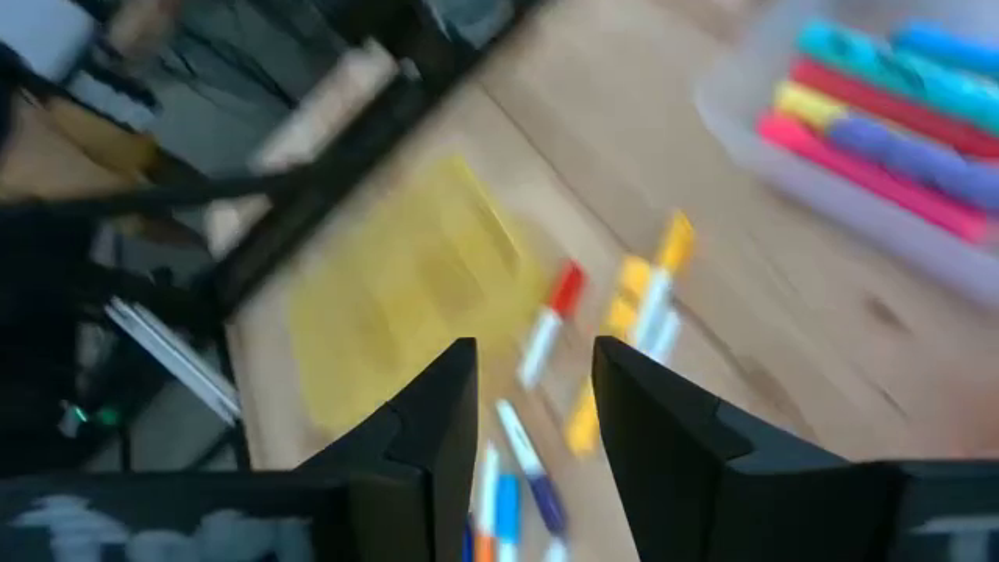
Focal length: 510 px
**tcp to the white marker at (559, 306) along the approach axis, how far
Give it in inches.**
8.5 in.

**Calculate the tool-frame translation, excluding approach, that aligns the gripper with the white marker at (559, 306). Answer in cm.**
Right by 3.1 cm, then down by 8.3 cm.

